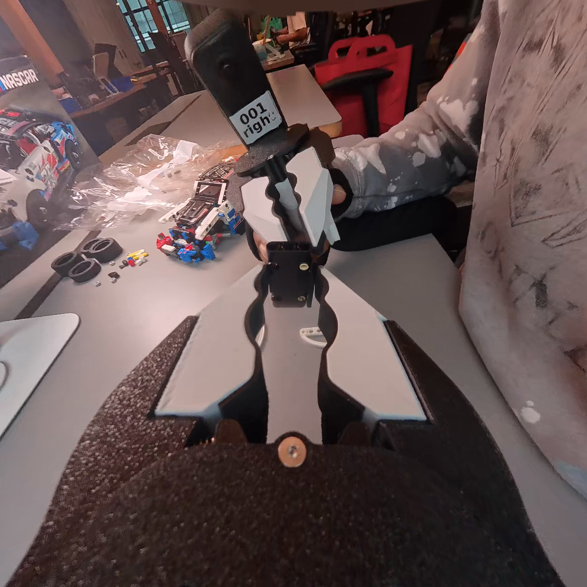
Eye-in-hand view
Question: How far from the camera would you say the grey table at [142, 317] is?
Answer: 12.5 inches

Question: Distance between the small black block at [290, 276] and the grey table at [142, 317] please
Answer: 10.6 inches

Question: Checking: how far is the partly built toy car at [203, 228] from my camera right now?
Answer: 14.2 inches

